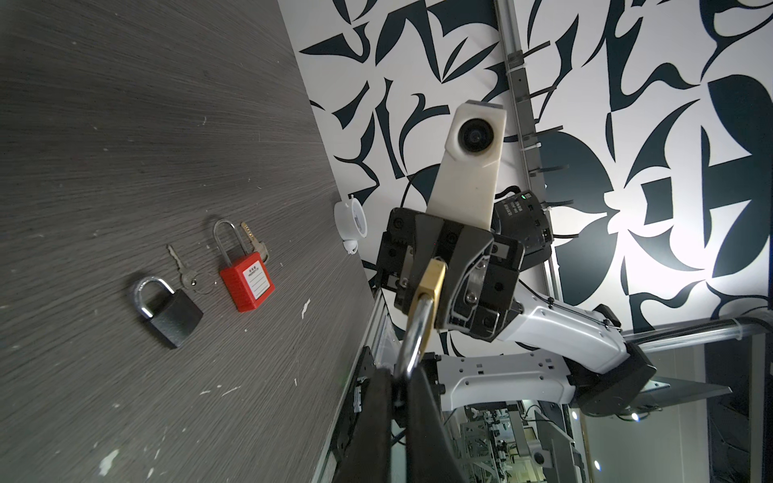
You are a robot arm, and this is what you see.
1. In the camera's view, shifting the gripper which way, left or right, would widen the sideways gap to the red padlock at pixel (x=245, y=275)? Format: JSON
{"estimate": "right"}
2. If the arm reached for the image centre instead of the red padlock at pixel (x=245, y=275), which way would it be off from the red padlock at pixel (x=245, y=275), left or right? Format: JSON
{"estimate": "right"}
